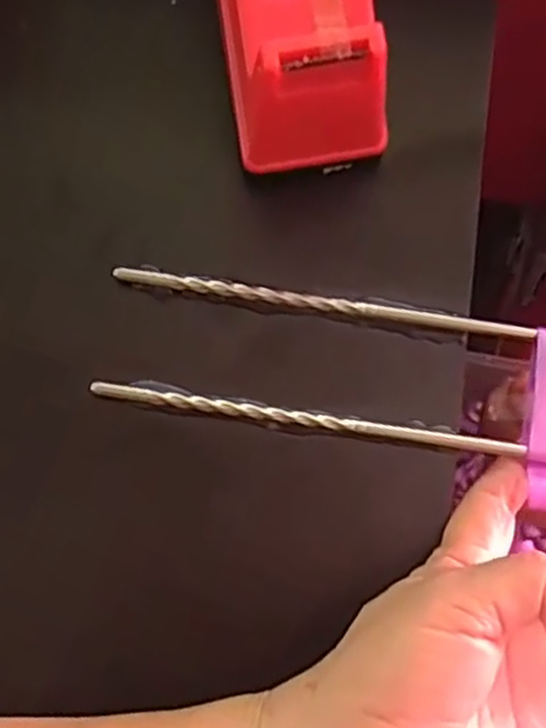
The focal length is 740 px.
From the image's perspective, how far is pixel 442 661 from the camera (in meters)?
0.217

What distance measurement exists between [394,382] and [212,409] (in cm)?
7.3

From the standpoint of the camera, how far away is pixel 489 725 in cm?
24.3

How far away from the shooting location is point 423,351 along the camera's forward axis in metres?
0.304

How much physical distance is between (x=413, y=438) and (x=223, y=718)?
12.4cm

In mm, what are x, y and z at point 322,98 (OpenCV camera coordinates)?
(18, -99, 278)

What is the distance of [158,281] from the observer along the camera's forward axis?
30.5cm

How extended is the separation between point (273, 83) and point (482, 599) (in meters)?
0.186

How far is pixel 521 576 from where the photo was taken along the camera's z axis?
9.06 inches

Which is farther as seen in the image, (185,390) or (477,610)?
(185,390)

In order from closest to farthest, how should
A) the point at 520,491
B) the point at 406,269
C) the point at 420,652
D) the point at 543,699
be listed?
the point at 420,652 < the point at 543,699 < the point at 520,491 < the point at 406,269

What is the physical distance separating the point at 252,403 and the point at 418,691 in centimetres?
12.0

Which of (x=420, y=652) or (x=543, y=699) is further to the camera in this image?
(x=543, y=699)

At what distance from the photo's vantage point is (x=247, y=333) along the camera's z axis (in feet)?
0.992

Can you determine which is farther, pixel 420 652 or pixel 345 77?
pixel 345 77

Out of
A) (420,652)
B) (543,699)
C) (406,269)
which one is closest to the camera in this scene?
(420,652)

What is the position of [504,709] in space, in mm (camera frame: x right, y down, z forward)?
(75, 112, 249)

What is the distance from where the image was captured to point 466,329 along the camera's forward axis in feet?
0.999

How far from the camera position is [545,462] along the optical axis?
0.287 meters

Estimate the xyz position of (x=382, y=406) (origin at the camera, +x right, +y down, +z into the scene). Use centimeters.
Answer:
(4.3, 1.6, 29.6)

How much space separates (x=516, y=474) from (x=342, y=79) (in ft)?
0.524

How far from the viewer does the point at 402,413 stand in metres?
0.295

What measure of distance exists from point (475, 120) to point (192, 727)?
26.9cm
